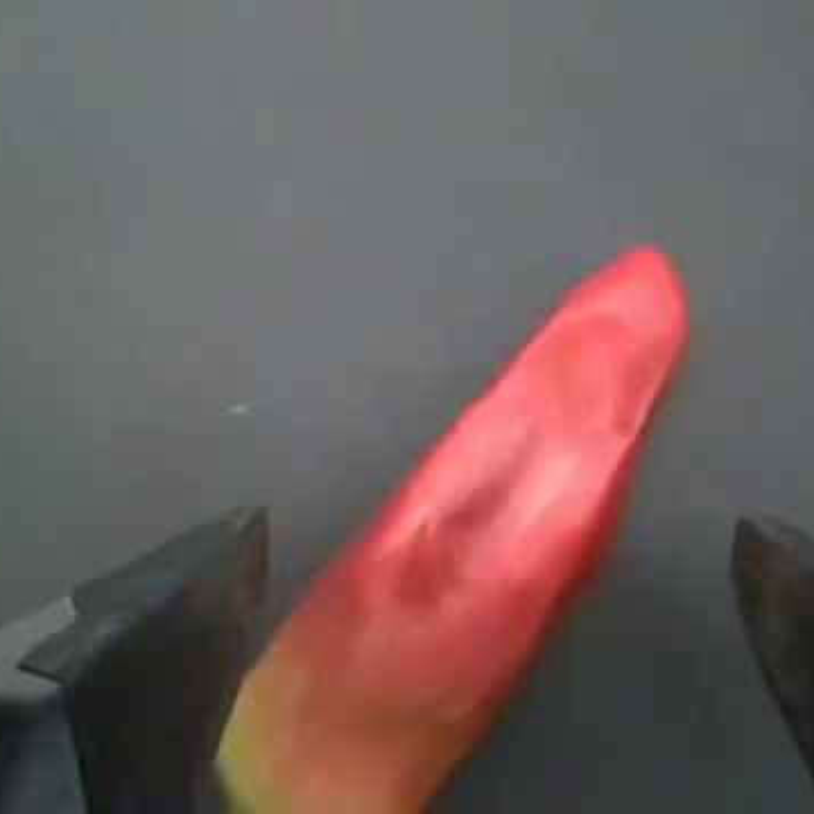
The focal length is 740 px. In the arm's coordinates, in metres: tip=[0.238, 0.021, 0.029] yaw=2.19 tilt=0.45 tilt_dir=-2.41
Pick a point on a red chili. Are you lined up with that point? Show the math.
Red chili: at (491, 532)
Going straight down, the gripper lands at: (510, 530)
Error right in the image ≈ -0.003 m
Error up in the image ≈ 0.000 m
Image right, in the arm's axes = (cos(yaw), sin(yaw)) = (cos(2.19), sin(2.19)) = (-0.580, 0.814)
Image up, in the arm's axes = (-sin(yaw), cos(yaw)) = (-0.814, -0.580)
Move = error right × image right + error up × image up = -0.003 × (-0.580, 0.814) + 0.000 × (-0.814, -0.580) = (0.002, -0.002) m
Target = tip + move = (0.238, 0.021) + (0.002, -0.002) = (0.240, 0.019) m
Length of the move = √(0.002² + (-0.002)²) = 0.003 m
Lined up (within 0.02 m)? 0.003 < 0.02, so yes
